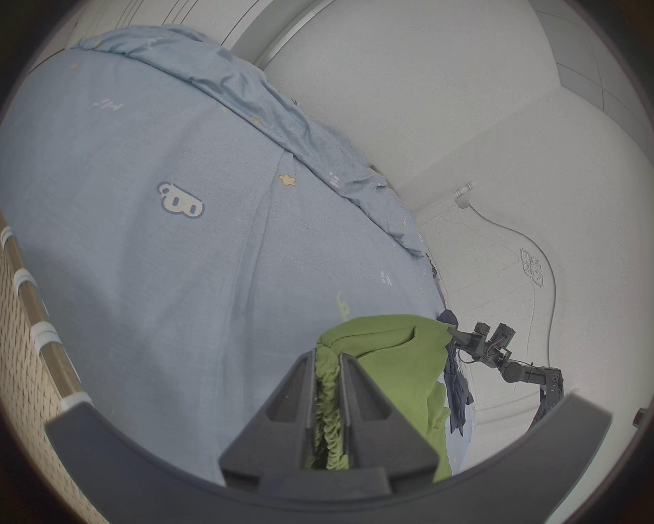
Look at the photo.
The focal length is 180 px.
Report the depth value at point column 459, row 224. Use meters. 0.991 m
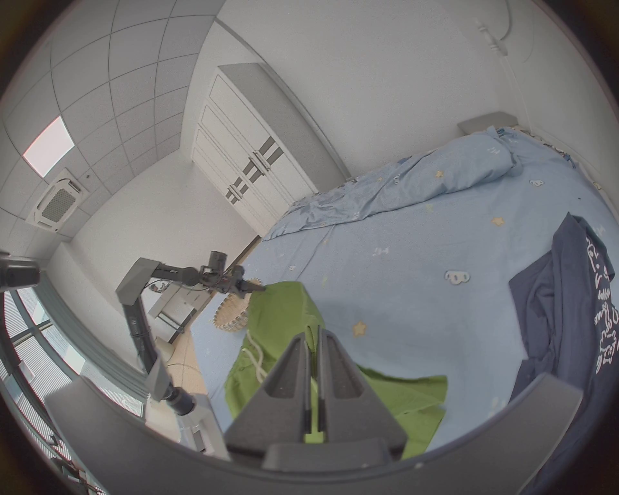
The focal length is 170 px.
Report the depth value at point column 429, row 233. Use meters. 0.393 m
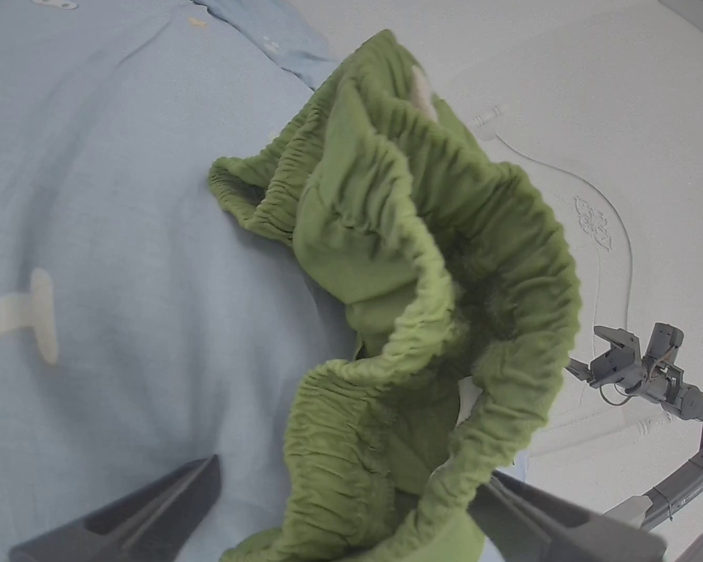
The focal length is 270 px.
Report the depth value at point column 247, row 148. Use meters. 0.178 m
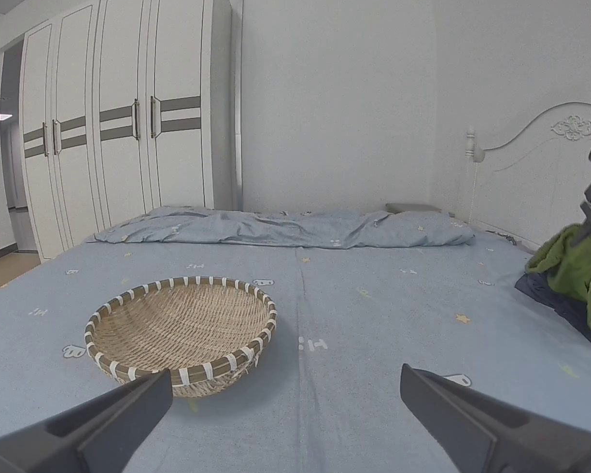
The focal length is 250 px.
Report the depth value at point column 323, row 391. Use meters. 0.297 m
